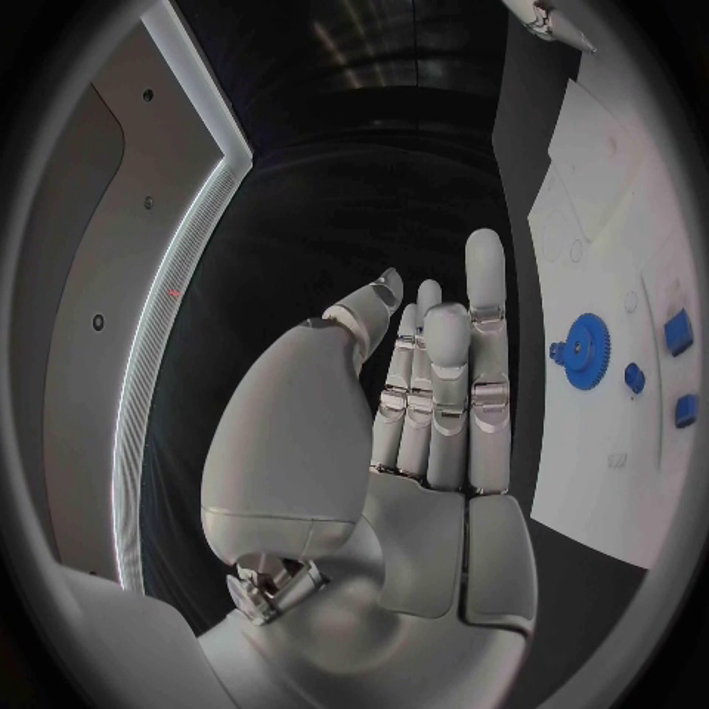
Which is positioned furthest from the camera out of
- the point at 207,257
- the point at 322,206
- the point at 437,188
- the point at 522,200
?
the point at 207,257

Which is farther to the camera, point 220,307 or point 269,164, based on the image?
point 269,164

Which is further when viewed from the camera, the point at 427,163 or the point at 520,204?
the point at 427,163

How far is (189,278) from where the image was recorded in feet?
3.565

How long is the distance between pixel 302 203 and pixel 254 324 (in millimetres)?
499

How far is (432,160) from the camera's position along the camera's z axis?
662 millimetres

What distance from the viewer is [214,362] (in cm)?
75.7

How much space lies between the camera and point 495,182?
0.577 meters

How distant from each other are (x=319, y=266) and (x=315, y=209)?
10.86 inches

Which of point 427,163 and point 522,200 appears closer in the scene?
point 522,200

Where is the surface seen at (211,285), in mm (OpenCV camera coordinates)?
(-813, -313, 927)

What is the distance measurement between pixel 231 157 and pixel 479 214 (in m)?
1.678

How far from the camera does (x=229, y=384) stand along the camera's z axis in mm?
694

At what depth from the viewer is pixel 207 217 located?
3.550ft

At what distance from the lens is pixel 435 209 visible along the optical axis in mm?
593

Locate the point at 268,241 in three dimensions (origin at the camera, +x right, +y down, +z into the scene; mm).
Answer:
(-415, -424, 825)

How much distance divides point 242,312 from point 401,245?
2.150 feet

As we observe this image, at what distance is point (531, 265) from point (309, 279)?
25.23 inches

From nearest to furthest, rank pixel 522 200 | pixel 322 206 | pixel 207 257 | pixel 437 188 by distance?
1. pixel 522 200
2. pixel 437 188
3. pixel 322 206
4. pixel 207 257

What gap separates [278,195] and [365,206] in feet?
1.853

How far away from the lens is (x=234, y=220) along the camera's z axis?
103.5 cm

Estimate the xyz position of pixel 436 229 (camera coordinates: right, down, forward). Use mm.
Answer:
(252, -324, 571)

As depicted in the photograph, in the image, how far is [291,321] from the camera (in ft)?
2.164
